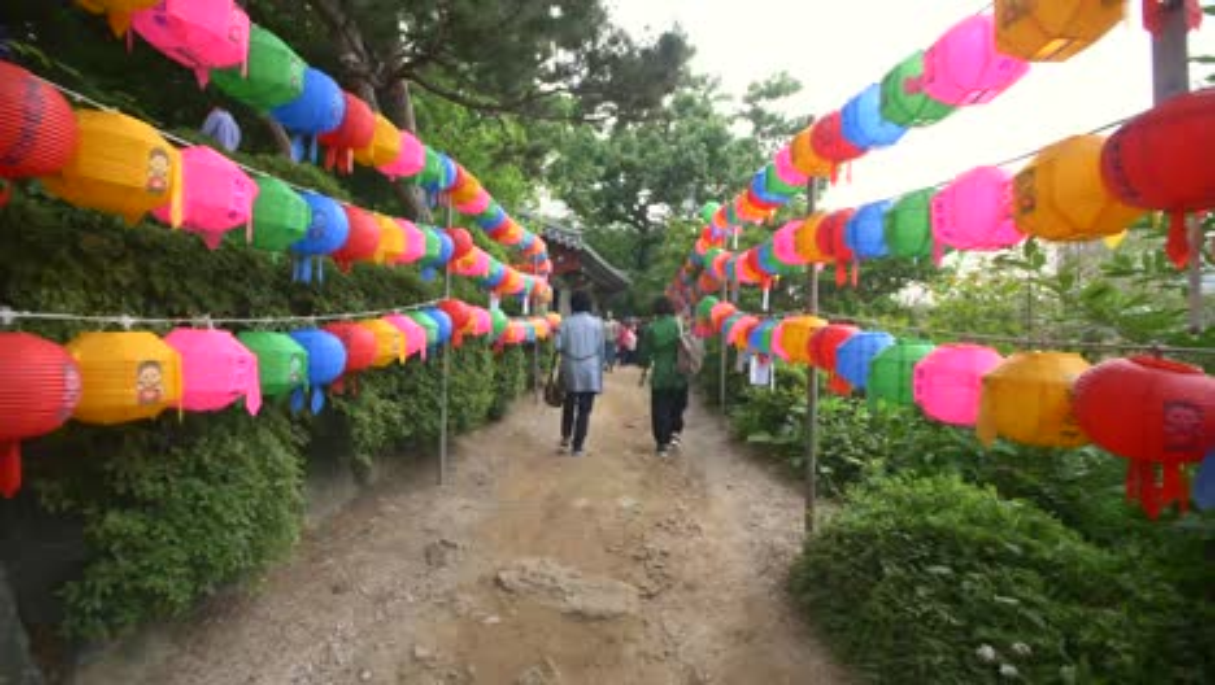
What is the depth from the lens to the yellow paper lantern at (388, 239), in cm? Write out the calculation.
Edge pixels: (390, 216), (389, 265)
Physical size across the view ≈ 35.7 cm
Size in the image = √((390 − 389)² + (265 − 216)²) = 49 px
Focal length ≈ 630 px
Depth = focal length × physical size ÷ size in the image = 630 × 35.7 ÷ 49 = 459.0 cm
